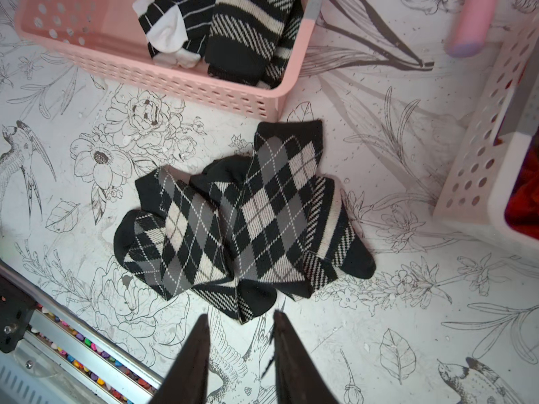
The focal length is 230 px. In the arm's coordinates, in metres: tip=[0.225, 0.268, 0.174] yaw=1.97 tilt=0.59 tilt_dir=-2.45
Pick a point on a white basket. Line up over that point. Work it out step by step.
White basket: pixel (477, 191)
Spot straight below the gripper: (266, 268)
Error right in the picture ≈ 0.170 m
Error up in the picture ≈ 0.065 m
Picture right, in the arm's axes = (cos(yaw), sin(yaw)) = (cos(1.97), sin(1.97)) = (-0.389, 0.921)
Picture up, in the arm's axes = (-sin(yaw), cos(yaw)) = (-0.921, -0.389)
Move = error right × picture right + error up × picture up = 0.170 × (-0.389, 0.921) + 0.065 × (-0.921, -0.389) = (-0.126, 0.131) m
Goal = tip + move = (0.225, 0.268) + (-0.126, 0.131) = (0.099, 0.399) m
Length of the move = √((-0.126)² + 0.131²) = 0.182 m
Lined up to begin with (within 0.02 m)? 0.182 ≥ 0.02, so no
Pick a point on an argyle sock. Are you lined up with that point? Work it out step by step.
Argyle sock: pixel (248, 24)
Spot straight below the gripper: (266, 268)
Error right in the picture ≈ -0.016 m
Error up in the picture ≈ 0.223 m
Picture right, in the arm's axes = (cos(yaw), sin(yaw)) = (cos(1.97), sin(1.97)) = (-0.389, 0.921)
Picture up, in the arm's axes = (-sin(yaw), cos(yaw)) = (-0.921, -0.389)
Move = error right × picture right + error up × picture up = -0.016 × (-0.389, 0.921) + 0.223 × (-0.921, -0.389) = (-0.199, -0.101) m
Goal = tip + move = (0.225, 0.268) + (-0.199, -0.101) = (0.026, 0.167) m
Length of the move = √((-0.199)² + (-0.101)²) = 0.223 m
Lined up (within 0.02 m)? 0.223 ≥ 0.02, so no
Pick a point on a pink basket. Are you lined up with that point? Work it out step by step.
Pink basket: pixel (93, 31)
Spot straight below the gripper: (266, 268)
Error right in the picture ≈ -0.227 m
Error up in the picture ≈ 0.272 m
Picture right, in the arm's axes = (cos(yaw), sin(yaw)) = (cos(1.97), sin(1.97)) = (-0.389, 0.921)
Picture up, in the arm's axes = (-sin(yaw), cos(yaw)) = (-0.921, -0.389)
Move = error right × picture right + error up × picture up = -0.227 × (-0.389, 0.921) + 0.272 × (-0.921, -0.389) = (-0.162, -0.315) m
Goal = tip + move = (0.225, 0.268) + (-0.162, -0.315) = (0.063, -0.047) m
Length of the move = √((-0.162)² + (-0.315)²) = 0.354 m
Lined up (within 0.02 m)? 0.354 ≥ 0.02, so no
